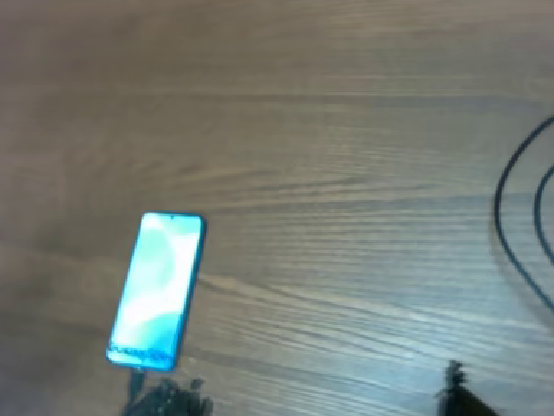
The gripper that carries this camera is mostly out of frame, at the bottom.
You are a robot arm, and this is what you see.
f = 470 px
The phone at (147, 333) sideways from the fingers: how far?
a. 17.5 cm right
b. 17.5 cm left
b

Measured only along the gripper's pointing direction, how far away from the fingertips is the phone?
a. 30.9 cm
b. 14.6 cm
a

